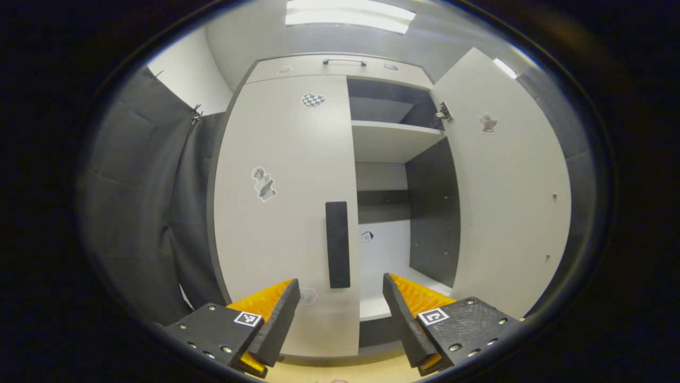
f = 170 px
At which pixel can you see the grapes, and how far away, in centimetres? No grapes in view, so I can't say.
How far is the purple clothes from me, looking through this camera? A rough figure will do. I can't spot any purple clothes.
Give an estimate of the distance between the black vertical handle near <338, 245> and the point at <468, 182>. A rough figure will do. The straight-line distance between the black vertical handle near <338, 245> and the point at <468, 182> is 32 centimetres.
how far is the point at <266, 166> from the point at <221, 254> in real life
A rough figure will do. The straight-line distance between the point at <221, 254> and the point at <266, 166> is 20 centimetres.
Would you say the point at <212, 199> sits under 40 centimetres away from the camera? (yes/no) yes
